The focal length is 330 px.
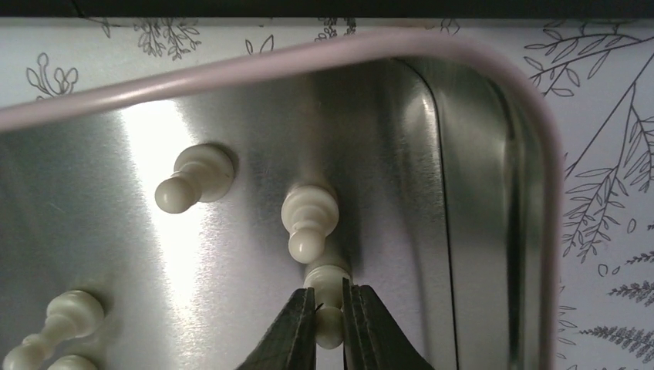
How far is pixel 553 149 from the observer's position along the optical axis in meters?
0.09

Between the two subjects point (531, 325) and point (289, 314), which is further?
point (531, 325)

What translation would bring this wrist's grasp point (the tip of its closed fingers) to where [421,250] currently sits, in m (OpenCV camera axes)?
(0.027, -0.015, 0.007)

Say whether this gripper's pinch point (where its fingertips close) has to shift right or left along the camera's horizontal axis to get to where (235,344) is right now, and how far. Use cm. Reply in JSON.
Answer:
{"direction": "left", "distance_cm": 3.4}

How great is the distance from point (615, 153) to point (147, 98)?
0.13 metres

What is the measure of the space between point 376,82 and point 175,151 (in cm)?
5.8

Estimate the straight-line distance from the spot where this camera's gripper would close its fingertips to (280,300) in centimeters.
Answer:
2.2

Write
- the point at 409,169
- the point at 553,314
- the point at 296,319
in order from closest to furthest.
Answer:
the point at 296,319 < the point at 409,169 < the point at 553,314

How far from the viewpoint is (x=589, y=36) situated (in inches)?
3.32

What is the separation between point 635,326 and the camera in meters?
0.12

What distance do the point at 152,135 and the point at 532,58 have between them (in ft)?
0.34

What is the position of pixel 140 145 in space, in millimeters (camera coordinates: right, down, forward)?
(-52, -12, 91)

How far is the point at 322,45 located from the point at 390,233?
0.186 feet

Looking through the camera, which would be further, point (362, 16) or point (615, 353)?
point (615, 353)

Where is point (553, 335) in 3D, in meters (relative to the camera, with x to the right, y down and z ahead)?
(0.081, 0.053, 0.117)

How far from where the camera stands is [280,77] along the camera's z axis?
86 mm

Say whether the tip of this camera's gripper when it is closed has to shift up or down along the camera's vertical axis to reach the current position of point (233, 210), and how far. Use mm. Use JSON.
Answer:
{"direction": "up", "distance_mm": 27}

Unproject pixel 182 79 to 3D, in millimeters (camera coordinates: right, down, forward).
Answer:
(-39, -29, 88)

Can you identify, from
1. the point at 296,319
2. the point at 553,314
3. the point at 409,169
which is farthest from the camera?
the point at 553,314

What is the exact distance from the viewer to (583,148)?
94mm

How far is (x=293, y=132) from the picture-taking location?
0.09m

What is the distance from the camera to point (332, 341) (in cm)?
8.5

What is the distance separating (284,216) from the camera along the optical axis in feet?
0.30

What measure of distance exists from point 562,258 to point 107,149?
0.468 feet

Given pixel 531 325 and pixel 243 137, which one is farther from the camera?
pixel 531 325

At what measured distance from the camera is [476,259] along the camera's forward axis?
10.6 cm

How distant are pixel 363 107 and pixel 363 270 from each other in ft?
0.16
